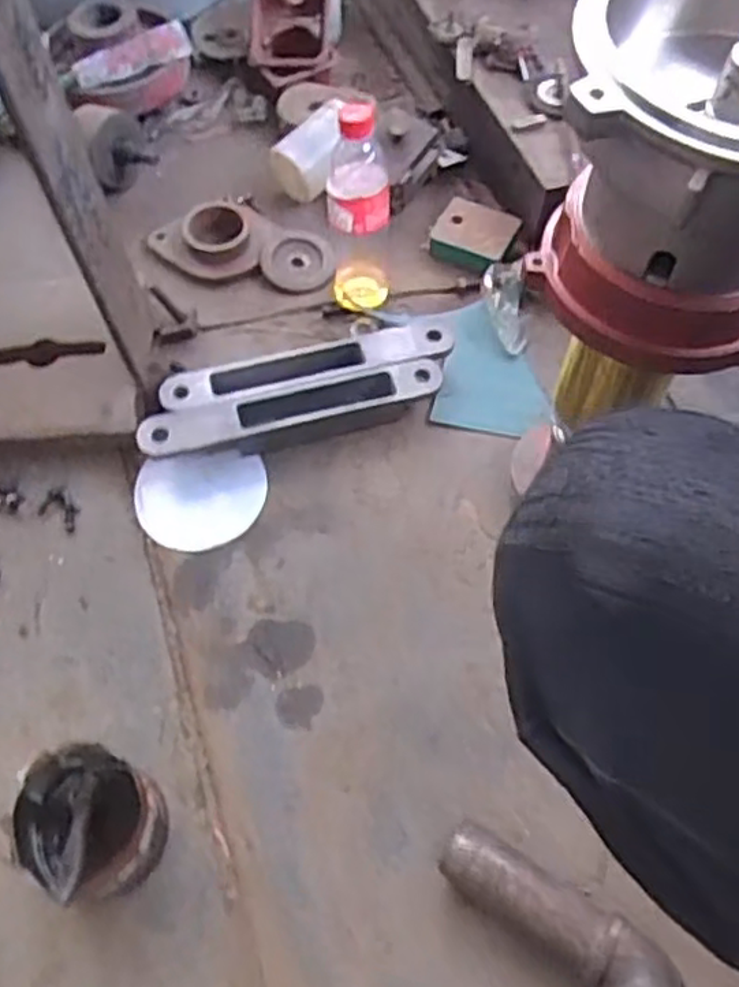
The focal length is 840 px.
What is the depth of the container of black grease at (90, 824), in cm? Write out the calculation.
Edges: (89, 742), (89, 900)
True span ≈ 12.1 cm
Span in the image = 900 - 742 = 158 px
Depth = focal length · true span / span in the image = 840 · 12.1 / 158 = 64.3 cm
